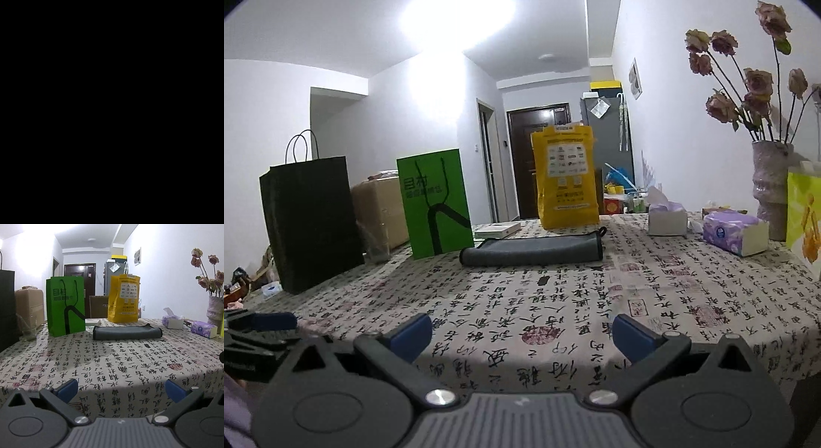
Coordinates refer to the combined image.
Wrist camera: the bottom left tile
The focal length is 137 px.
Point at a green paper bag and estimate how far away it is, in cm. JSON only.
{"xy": [66, 305], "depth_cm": 56.5}
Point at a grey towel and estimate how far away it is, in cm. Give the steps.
Location: (127, 333)
Opposite edges: (93, 333), (162, 330)
Apparent span = √((162 - 93)² + (333 - 330)²) = 69 px
Actual span ≈ 29.8 cm
Distance from the camera = focal length × actual span / apparent span = 137 × 29.8 / 69 = 59.2 cm
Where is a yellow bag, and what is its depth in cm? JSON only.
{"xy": [123, 298], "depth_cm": 80.2}
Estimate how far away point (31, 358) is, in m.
0.365
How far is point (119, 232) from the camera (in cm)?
256.9
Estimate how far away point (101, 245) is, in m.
3.719
